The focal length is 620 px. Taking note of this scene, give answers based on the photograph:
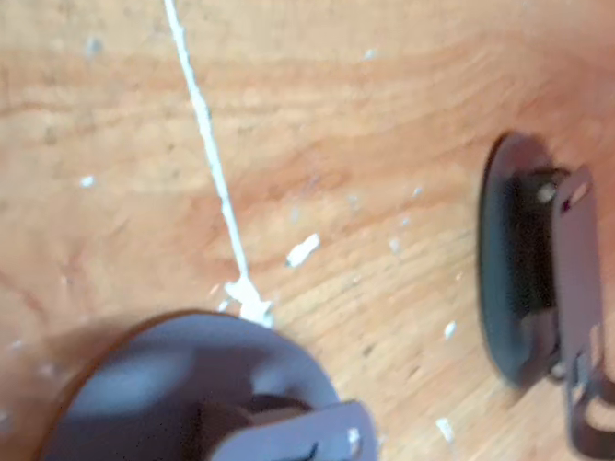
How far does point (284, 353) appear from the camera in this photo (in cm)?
12.2

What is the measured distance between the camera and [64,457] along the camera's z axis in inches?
3.31

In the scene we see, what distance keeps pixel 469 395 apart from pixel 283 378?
9.0 cm

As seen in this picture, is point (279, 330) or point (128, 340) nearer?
point (128, 340)

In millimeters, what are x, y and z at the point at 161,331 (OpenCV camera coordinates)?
(-24, 16, 99)

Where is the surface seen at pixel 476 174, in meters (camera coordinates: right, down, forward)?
(0.051, -0.015, 0.202)

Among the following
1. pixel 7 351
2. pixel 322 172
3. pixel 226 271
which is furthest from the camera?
pixel 322 172

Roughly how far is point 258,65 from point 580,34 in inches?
8.25

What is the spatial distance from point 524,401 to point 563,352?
0.100 ft

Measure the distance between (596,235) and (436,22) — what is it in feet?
0.336

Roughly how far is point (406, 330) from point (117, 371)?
9.0cm

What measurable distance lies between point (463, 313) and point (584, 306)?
0.055 meters

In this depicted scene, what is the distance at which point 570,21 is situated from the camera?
0.277m

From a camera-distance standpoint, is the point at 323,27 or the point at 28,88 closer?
the point at 28,88

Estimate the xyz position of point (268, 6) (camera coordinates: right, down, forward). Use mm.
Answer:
(-9, -41, 129)

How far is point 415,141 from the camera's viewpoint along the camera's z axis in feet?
0.567

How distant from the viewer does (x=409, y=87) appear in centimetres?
17.1

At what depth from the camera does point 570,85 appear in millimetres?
274

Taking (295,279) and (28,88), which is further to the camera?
(295,279)

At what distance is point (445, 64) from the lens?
18.8 cm

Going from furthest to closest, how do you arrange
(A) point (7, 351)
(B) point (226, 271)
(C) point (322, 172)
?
1. (C) point (322, 172)
2. (B) point (226, 271)
3. (A) point (7, 351)

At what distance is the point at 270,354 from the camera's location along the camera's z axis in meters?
0.119

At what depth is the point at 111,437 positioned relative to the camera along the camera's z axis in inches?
3.54
